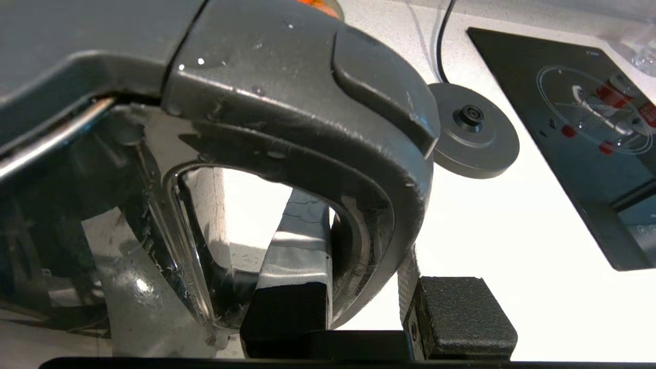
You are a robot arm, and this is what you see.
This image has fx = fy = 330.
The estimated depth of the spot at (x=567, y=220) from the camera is 375 millimeters.
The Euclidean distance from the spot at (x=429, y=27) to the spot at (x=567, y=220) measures 357 millimeters.
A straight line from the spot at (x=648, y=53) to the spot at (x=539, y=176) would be 513 millimeters long.
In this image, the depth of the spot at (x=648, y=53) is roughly 648 millimeters.
